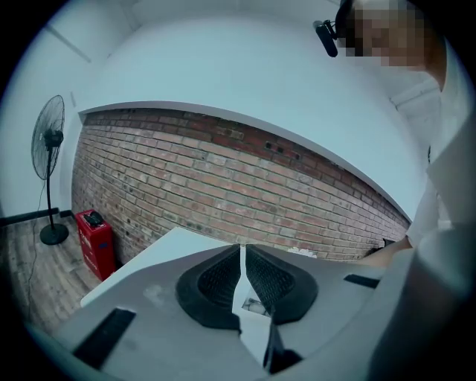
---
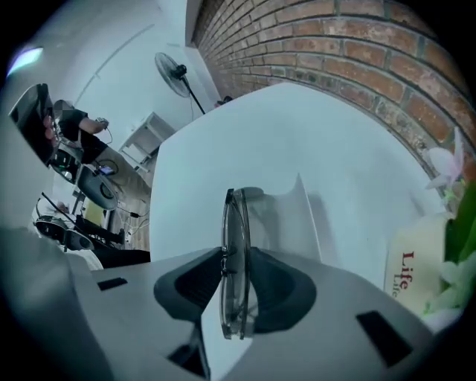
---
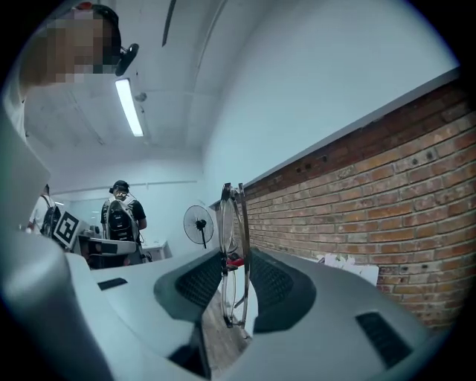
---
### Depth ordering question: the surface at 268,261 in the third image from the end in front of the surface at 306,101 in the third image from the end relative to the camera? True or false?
true

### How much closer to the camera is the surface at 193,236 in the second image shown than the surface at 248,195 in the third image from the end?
41.2 cm

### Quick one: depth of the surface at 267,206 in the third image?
102.1 cm

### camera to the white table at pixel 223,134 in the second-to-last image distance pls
29.0 cm

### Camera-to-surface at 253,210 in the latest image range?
122.6 cm

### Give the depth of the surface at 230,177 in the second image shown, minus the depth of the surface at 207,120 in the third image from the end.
-35.7 cm

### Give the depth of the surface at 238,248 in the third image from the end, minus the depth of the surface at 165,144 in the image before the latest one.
-27.4 cm

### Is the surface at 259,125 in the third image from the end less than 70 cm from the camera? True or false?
true

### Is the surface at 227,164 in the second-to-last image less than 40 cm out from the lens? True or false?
true

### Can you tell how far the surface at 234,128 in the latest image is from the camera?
117.5 cm

